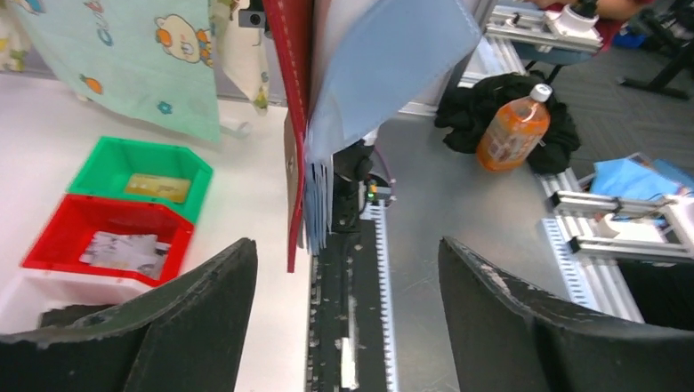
Which sits further from the lens, the spot at 630,172 or the spot at 394,338?
Answer:
The spot at 630,172.
Is it more than 6000 mm from the camera to the spot at 595,83? Yes or no?
Answer:
No.
How far is the spot at 595,83 away from the spot at 630,172?
Answer:
Around 1350 mm.
The spot at 241,312 or the spot at 528,2, which one's closer?
Answer:
The spot at 241,312.
What's the camera-distance offset of the spot at 120,59 beyond the spot at 304,179?
Answer:
Around 465 mm.
How far are the spot at 241,312 and the spot at 394,338 from each other?
Answer:
Around 505 mm.
